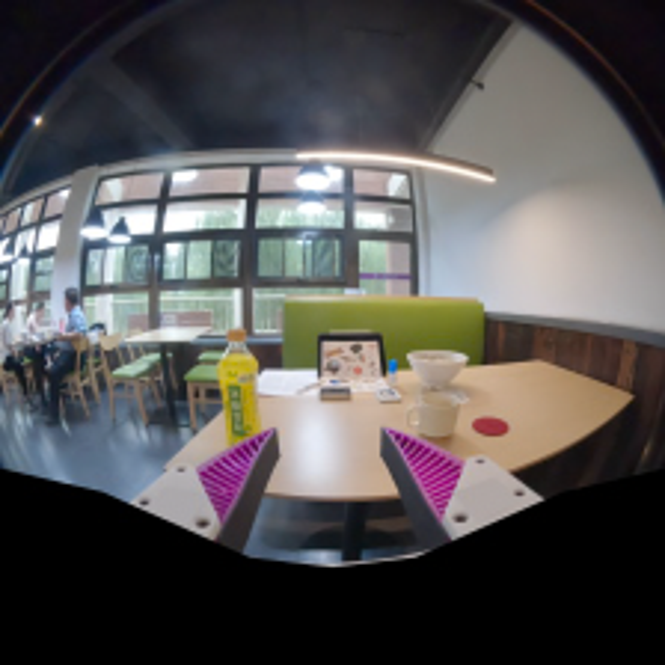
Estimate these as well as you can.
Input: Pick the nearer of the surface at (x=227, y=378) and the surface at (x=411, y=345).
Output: surface at (x=227, y=378)
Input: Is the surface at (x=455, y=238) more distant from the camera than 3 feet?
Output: Yep.
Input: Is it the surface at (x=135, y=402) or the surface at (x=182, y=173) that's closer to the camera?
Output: surface at (x=135, y=402)
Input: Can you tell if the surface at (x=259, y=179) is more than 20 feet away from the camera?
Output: Nope.
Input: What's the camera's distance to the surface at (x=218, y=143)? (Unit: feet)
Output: 8.3
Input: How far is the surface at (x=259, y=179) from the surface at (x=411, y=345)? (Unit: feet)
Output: 10.0
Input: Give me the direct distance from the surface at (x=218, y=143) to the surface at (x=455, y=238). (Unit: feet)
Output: 10.7
